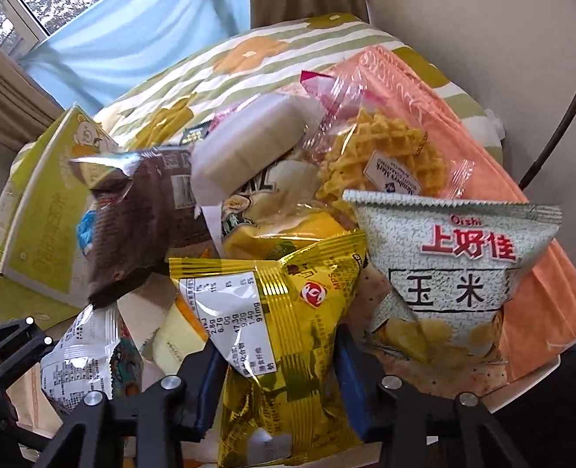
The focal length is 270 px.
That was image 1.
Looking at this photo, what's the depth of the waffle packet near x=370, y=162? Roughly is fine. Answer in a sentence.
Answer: Relative to the camera, the waffle packet near x=370, y=162 sits at a depth of 0.15 m.
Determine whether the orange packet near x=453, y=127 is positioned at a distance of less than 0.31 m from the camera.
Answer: Yep.
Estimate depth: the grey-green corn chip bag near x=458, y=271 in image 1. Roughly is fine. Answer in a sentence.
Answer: The distance between the camera and the grey-green corn chip bag near x=458, y=271 in image 1 comes out to 0.09 m.
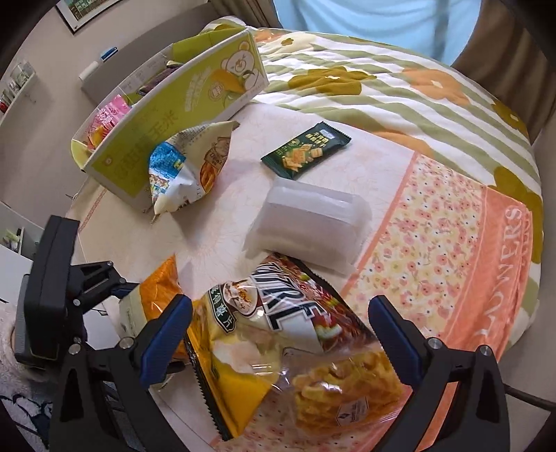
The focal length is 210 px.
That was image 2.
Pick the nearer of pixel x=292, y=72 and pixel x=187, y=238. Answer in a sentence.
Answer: In the comparison between pixel x=292, y=72 and pixel x=187, y=238, the closer to the camera is pixel x=187, y=238.
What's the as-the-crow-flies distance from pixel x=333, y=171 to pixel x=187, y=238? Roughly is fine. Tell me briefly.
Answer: Straight-line distance, pixel x=333, y=171 to pixel x=187, y=238: 0.17 m.
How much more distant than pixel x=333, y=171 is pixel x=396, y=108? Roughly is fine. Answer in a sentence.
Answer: Behind pixel x=333, y=171, at a greater camera distance, sits pixel x=396, y=108, by 0.23 m.
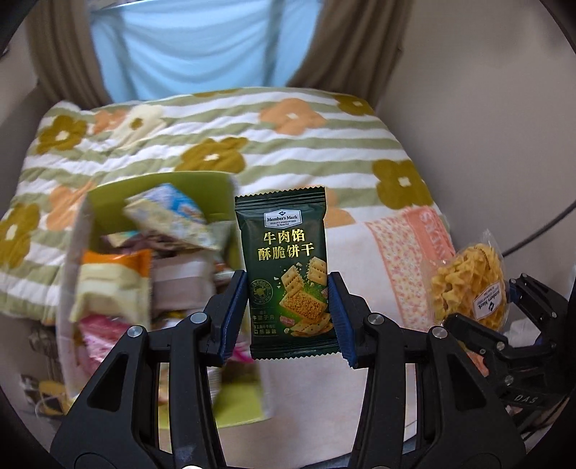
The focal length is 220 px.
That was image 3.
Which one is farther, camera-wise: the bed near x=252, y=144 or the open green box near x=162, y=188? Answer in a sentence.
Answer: Of the bed near x=252, y=144 and the open green box near x=162, y=188, the more remote from the camera is the bed.
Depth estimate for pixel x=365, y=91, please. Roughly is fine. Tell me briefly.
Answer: The depth of pixel x=365, y=91 is 1.17 m.
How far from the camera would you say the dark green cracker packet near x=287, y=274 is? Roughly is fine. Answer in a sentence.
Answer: The dark green cracker packet near x=287, y=274 appears at a camera distance of 0.12 m.
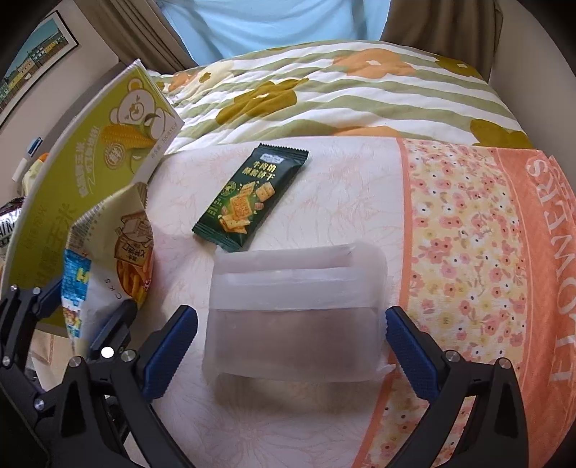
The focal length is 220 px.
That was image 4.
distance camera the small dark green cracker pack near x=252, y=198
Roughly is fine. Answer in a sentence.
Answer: The estimated depth of the small dark green cracker pack near x=252, y=198 from the camera is 0.15 m.
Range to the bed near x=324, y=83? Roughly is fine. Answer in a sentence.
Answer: The camera is separated from the bed near x=324, y=83 by 0.51 m.
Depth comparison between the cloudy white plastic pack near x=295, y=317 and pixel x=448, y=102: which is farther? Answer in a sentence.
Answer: Comparing how far the cloudy white plastic pack near x=295, y=317 and pixel x=448, y=102 are from the camera, the farther is pixel x=448, y=102.
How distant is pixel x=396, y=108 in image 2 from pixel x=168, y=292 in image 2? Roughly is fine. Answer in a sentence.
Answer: Measured in 3D, the distance from pixel x=168, y=292 in image 2 to pixel x=396, y=108 in image 2 is 0.65 m.
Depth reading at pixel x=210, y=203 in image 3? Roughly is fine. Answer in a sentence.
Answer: Along the camera's viewing axis, pixel x=210, y=203 in image 3 is 0.32 m out.
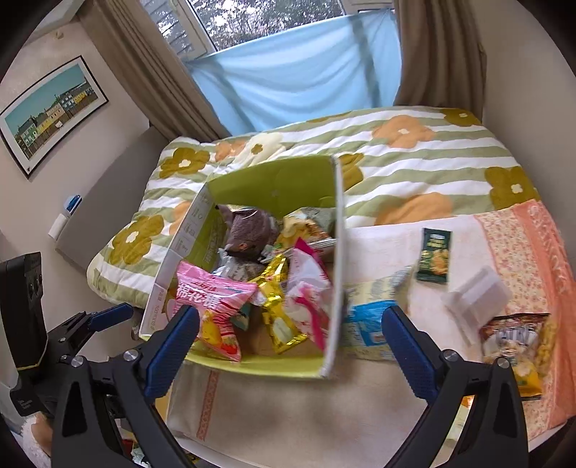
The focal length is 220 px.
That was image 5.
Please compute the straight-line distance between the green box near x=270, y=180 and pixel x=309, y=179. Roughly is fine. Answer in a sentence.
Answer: The distance of the green box near x=270, y=180 from pixel x=309, y=179 is about 0.07 m.
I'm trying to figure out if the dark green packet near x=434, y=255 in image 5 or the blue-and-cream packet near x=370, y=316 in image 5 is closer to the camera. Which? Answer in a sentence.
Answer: Of the two, the dark green packet near x=434, y=255 in image 5 and the blue-and-cream packet near x=370, y=316 in image 5, the one nearest the camera is the blue-and-cream packet.
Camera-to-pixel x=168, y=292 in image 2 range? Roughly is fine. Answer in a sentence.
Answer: The picture puts pixel x=168, y=292 in image 2 at a depth of 0.16 m.
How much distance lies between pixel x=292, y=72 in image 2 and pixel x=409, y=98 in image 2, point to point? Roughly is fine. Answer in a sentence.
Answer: The segment joining pixel x=292, y=72 in image 2 and pixel x=409, y=98 in image 2 has a length of 0.43 m.
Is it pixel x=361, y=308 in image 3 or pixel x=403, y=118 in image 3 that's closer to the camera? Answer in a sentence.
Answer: Pixel x=361, y=308 in image 3 and pixel x=403, y=118 in image 3 differ in depth, and the closer of them is pixel x=361, y=308 in image 3.
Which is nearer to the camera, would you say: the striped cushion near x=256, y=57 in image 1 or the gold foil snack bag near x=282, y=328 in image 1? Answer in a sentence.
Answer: Of the striped cushion near x=256, y=57 in image 1 and the gold foil snack bag near x=282, y=328 in image 1, nearest the camera position is the gold foil snack bag.
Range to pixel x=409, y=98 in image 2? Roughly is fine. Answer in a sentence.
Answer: The range from the camera to pixel x=409, y=98 in image 2 is 0.46 m.
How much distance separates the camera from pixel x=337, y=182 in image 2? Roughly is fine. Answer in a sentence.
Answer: In camera coordinates, pixel x=337, y=182 in image 2 has a depth of 0.21 m.
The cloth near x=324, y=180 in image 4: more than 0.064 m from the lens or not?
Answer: Yep.
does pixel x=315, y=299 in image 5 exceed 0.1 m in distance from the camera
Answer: Yep.
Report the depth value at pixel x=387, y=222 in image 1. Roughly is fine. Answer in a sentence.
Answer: Pixel x=387, y=222 in image 1 has a depth from the camera of 0.11 m.
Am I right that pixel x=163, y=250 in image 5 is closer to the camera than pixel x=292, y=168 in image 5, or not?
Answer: Nope.
